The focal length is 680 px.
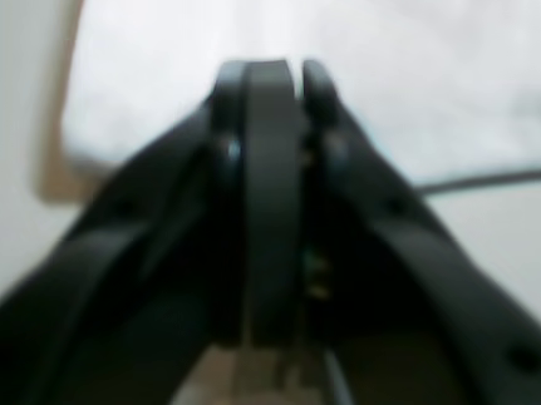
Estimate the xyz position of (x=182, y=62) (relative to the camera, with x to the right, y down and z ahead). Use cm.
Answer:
(-1.8, -3.0, 14.0)

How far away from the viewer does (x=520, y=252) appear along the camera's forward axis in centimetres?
11.1

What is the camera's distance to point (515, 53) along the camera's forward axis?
0.12 m

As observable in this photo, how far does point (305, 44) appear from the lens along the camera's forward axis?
0.14 meters

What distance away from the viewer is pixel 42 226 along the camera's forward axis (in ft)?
0.48

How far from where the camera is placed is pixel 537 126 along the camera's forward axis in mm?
114

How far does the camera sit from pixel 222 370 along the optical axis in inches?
4.84

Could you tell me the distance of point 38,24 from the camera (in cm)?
16.1

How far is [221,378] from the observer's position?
0.404ft

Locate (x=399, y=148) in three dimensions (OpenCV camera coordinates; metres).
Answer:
(0.023, -0.010, 0.122)

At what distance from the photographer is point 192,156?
0.10 m

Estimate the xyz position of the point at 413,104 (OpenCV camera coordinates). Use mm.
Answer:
(26, -18, 122)

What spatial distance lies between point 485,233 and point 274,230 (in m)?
0.04
